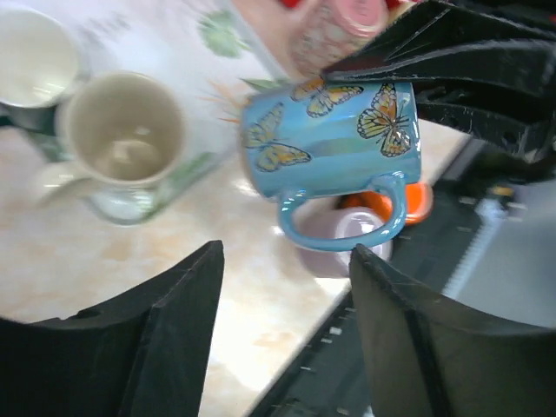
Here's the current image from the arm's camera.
What's the straight-line gap from fingertip to the mug near column 319, row 139? around 90 mm
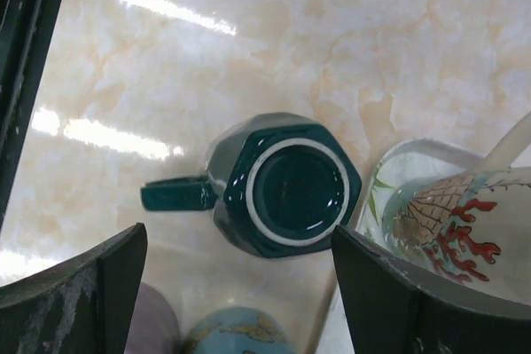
What's the straight-line gap from fingertip to the mug near column 278, row 184? around 27 mm
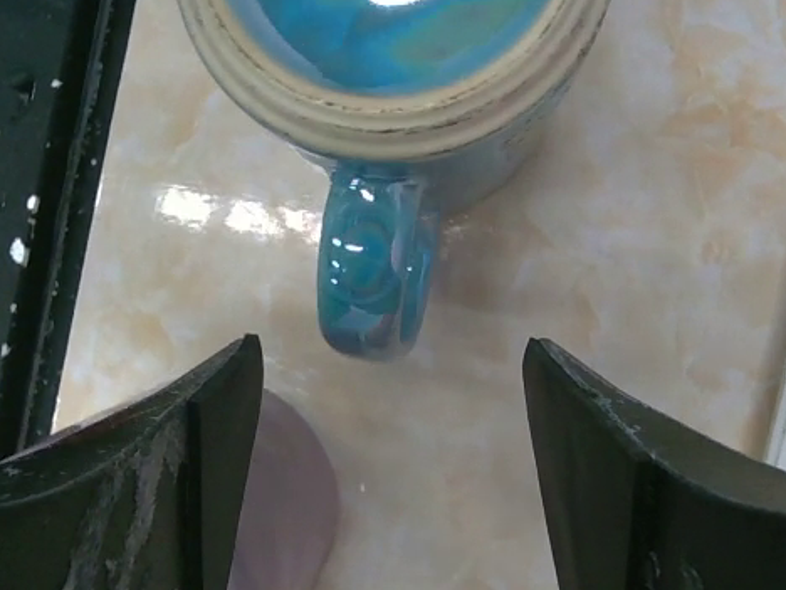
What's the straight-line gap from fingertip to the mug near column 397, row 12? around 73 mm
